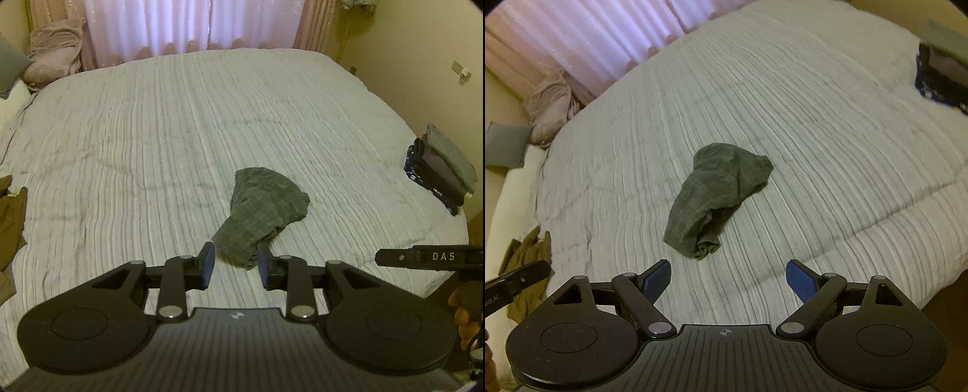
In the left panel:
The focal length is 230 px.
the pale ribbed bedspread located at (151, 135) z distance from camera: 69 cm
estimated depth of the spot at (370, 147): 76 cm
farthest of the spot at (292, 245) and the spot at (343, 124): the spot at (343, 124)
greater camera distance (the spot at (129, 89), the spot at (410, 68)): the spot at (410, 68)
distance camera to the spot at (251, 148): 69 cm
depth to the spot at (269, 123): 78 cm
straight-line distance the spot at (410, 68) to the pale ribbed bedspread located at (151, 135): 201 cm
